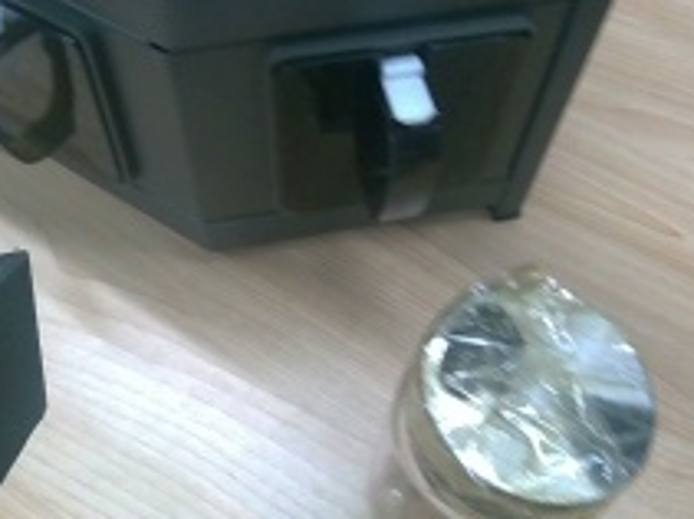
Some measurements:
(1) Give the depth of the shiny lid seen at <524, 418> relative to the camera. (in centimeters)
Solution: 14.8 cm
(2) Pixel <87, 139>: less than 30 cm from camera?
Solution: yes
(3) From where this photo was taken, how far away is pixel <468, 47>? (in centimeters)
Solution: 19.8 cm
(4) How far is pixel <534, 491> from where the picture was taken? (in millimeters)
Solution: 143 mm
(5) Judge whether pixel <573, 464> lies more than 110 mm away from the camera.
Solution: yes
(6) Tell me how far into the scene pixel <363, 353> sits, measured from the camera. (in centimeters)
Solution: 25.9 cm
